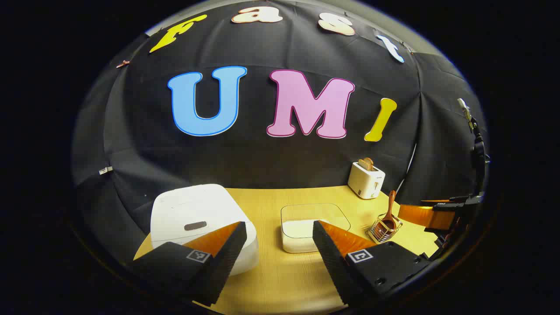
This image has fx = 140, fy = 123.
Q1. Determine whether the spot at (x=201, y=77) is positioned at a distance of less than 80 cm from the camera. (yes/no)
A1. Yes.

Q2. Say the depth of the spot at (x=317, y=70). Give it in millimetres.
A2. 422 mm.

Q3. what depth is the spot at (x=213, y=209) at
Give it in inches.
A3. 12 in.

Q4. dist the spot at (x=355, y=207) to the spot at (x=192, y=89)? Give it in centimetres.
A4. 92 cm.

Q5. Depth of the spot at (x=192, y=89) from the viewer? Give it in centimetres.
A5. 40 cm.

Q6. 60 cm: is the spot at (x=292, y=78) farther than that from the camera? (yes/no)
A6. No.

